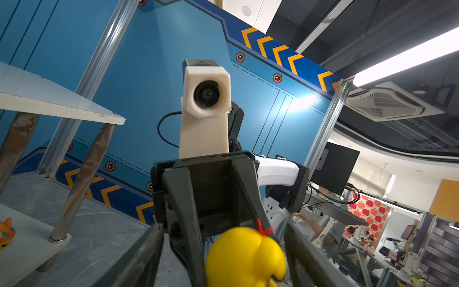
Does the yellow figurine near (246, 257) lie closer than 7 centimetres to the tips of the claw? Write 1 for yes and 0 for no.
1
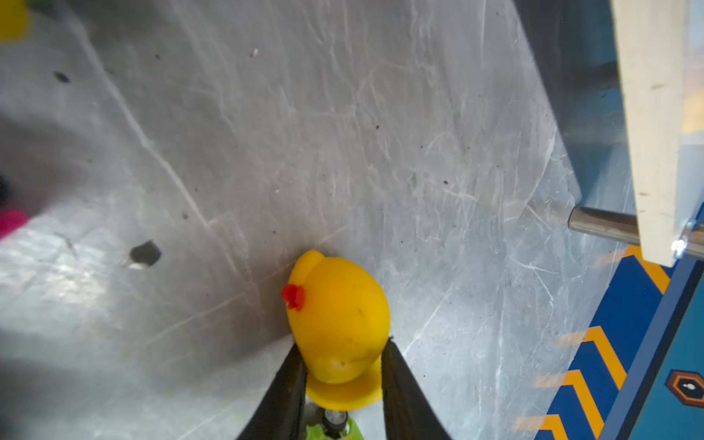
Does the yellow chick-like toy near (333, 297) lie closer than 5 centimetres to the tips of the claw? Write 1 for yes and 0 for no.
1
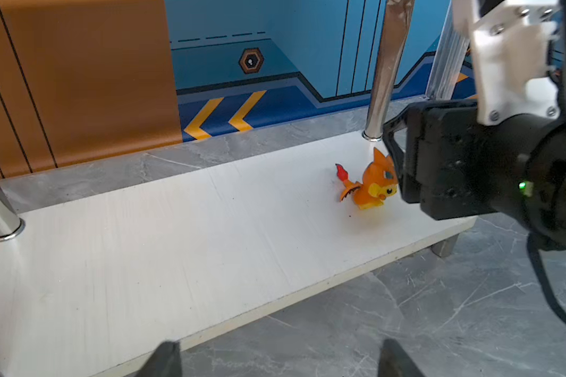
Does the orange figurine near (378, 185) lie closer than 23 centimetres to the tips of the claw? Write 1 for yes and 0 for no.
0
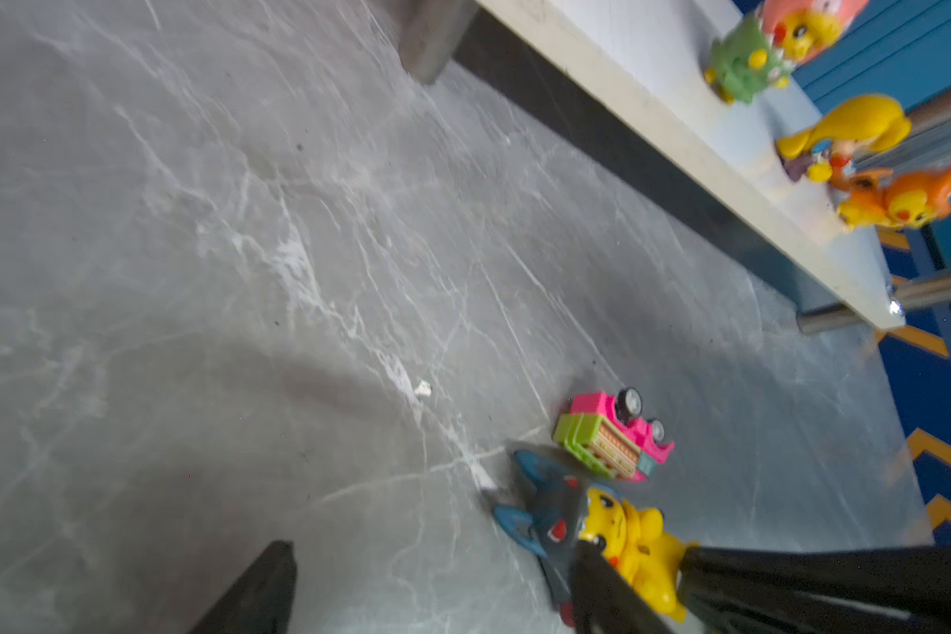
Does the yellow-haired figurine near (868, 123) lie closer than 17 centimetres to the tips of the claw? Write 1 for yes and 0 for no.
0
